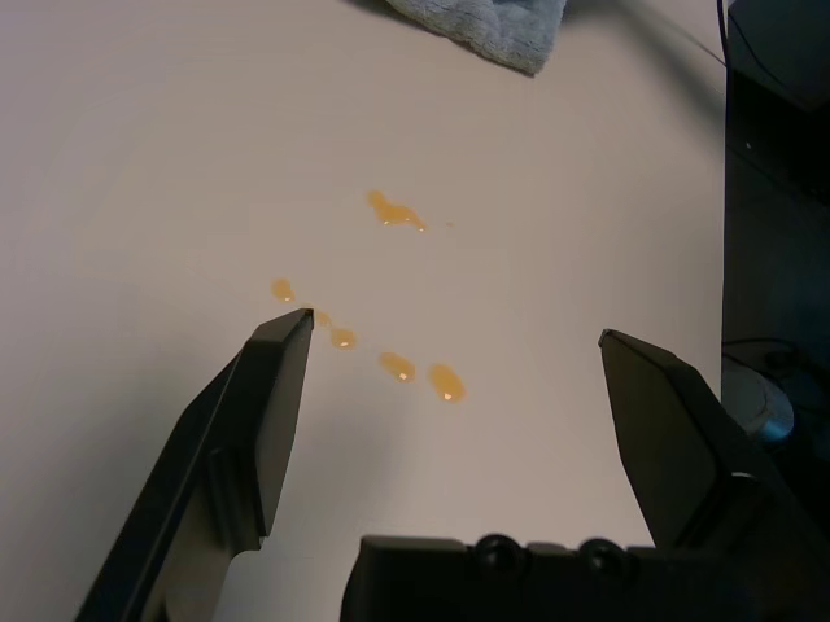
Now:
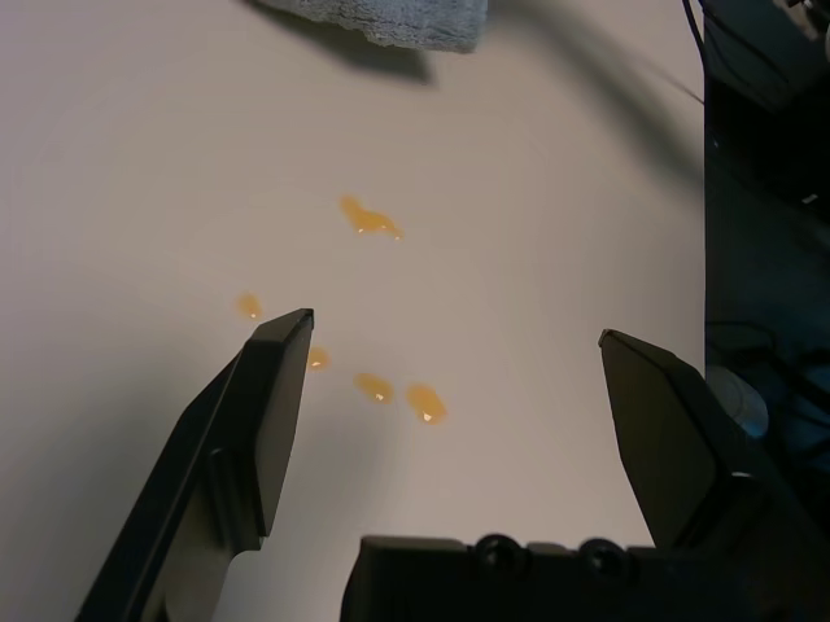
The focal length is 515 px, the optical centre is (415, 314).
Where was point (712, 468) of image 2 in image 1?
on the gripper
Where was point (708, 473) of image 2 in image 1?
on the gripper
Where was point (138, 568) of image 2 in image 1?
on the gripper
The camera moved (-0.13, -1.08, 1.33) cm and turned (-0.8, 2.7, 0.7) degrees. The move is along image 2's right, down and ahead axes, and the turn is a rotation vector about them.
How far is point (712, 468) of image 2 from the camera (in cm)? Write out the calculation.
Match in image 1: it moves with the camera, so can't triangulate
Estimated depth ~ 8.1 cm
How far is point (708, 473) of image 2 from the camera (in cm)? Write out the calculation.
Match in image 1: it moves with the camera, so can't triangulate
Estimated depth ~ 8.1 cm
